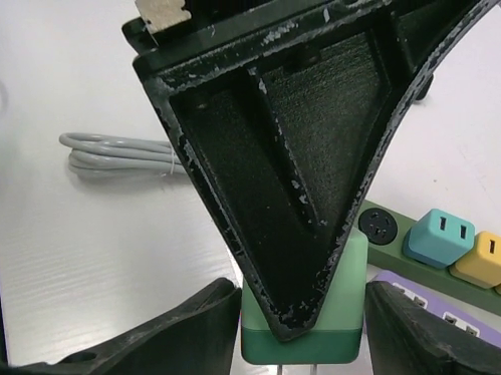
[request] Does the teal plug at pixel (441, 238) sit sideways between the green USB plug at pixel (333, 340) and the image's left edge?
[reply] no
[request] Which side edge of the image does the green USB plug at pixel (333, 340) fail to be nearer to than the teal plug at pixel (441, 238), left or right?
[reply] right
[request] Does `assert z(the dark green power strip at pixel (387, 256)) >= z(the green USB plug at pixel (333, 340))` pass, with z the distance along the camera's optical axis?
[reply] yes
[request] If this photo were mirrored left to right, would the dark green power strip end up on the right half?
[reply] no
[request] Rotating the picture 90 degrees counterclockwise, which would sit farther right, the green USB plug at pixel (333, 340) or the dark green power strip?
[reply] the green USB plug
